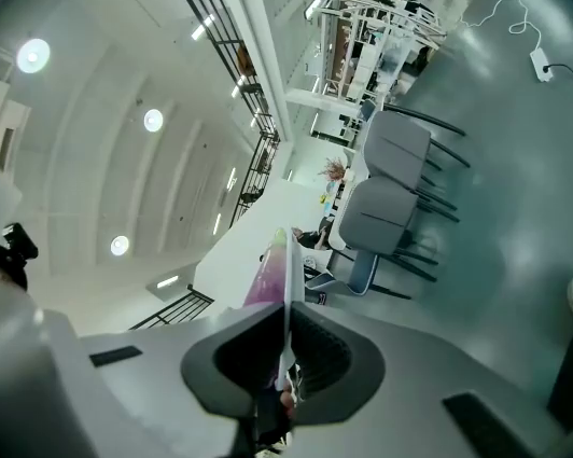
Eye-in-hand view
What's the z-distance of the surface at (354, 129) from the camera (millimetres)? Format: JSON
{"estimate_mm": 6547}
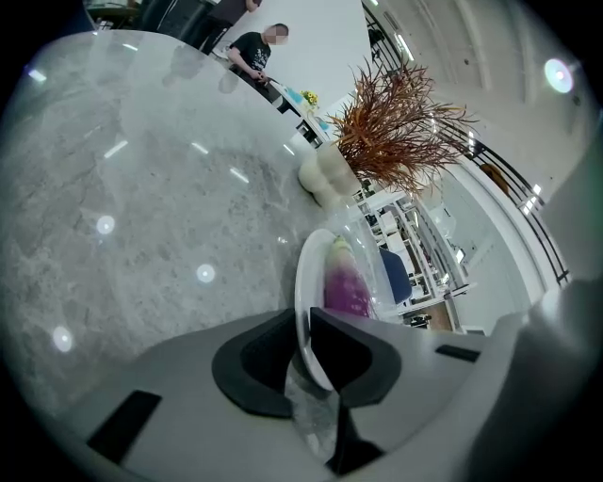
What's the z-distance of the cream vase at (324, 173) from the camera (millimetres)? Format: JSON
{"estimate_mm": 210}
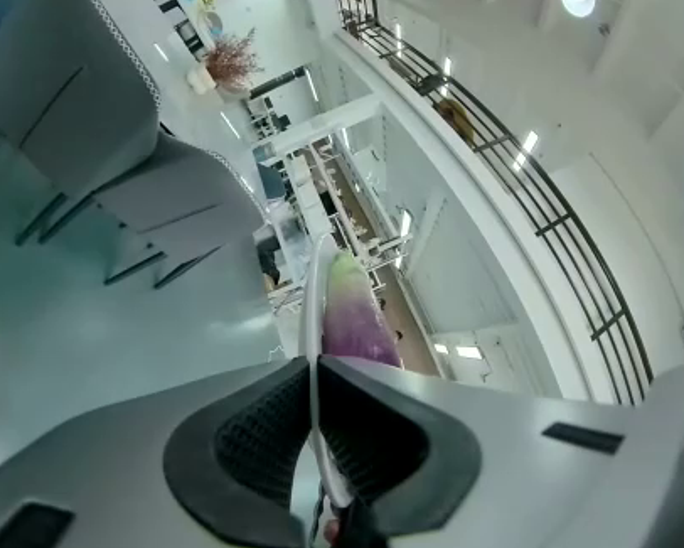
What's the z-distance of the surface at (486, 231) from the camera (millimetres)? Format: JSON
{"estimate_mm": 2645}
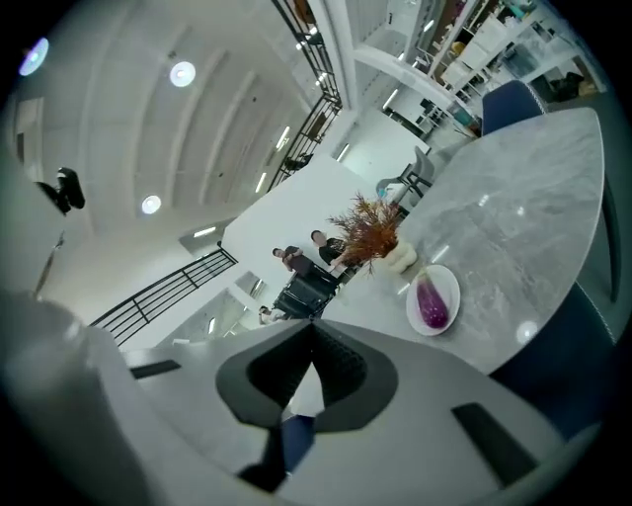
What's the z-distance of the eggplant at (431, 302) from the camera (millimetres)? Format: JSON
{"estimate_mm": 234}
